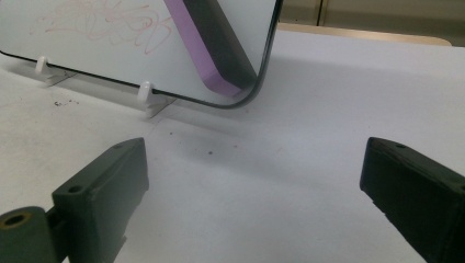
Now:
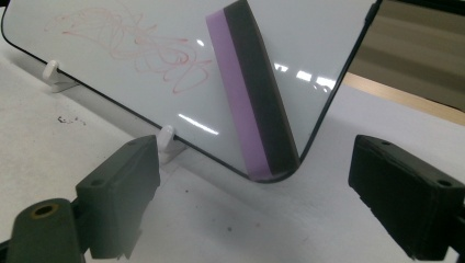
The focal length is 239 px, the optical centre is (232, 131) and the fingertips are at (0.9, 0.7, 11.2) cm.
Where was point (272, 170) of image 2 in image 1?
[225, 78]
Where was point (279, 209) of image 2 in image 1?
[254, 133]
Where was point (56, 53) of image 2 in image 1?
[43, 50]
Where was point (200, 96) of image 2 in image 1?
[167, 50]
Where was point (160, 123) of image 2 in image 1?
[138, 82]
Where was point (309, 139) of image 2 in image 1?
[263, 57]
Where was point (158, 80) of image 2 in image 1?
[131, 47]
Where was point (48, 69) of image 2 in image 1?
[39, 65]
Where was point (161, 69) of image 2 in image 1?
[132, 37]
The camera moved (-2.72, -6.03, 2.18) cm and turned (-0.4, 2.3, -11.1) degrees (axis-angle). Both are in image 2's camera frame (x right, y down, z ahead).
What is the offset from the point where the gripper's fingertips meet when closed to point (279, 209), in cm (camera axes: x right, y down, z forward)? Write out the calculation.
Same point in image 1: (254, 133)
Lens distortion: small
Corrected for the turn = (254, 133) rotated by (0.4, -2.3, 11.1) degrees = (244, 135)
Shift in y = 135 - 209 = -74 px
Pixels from centre = 135 - 131 = 4 px
Depth = (focal length * move down - pixels from centre * move ahead) / shift = (239 * (-6.03) - 4 * 2.18) / (-74) = (-1441.17 - 8.72) / (-74) = -1449.89 / (-74) = 19.6 cm
Right of the camera = (x - centre x) * depth / focal length = (279 - 232) * 19.6 / 239 = 3.9 cm
Down from the camera = (y - centre y) * depth / focal length = (209 - 131) * 19.6 / 239 = 6.4 cm
From the fingertips = (right, down, depth) - fingertips = (3.9, 6.4, 19.6) - (0.9, 0.7, 11.2) = (3.0, 5.7, 8.4) cm
Between the fingers? no
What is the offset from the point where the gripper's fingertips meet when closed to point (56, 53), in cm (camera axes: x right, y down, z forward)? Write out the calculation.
Same point in image 1: (43, 50)
Lens distortion: small
Corrected for the turn = (43, 50) rotated by (0.4, -2.3, 11.1) degrees = (47, 8)
Shift in y = 8 - 53 = -45 px
Pixels from centre = 8 - 131 = -123 px
Depth = (focal length * move down - pixels from centre * move ahead) / shift = (239 * (-6.03) - (-123) * 2.18) / (-45) = (-1441.17 - (-268.14)) / (-45) = -1173.03 / (-45) = 26.1 cm
Right of the camera ≈ -19.4 cm
Down from the camera ≈ -8.6 cm
From the fingertips = (right, down, depth) - fingertips = (-19.4, -8.6, 26.1) - (0.9, 0.7, 11.2) = (-20.3, -9.3, 14.9) cm
Between the fingers? no
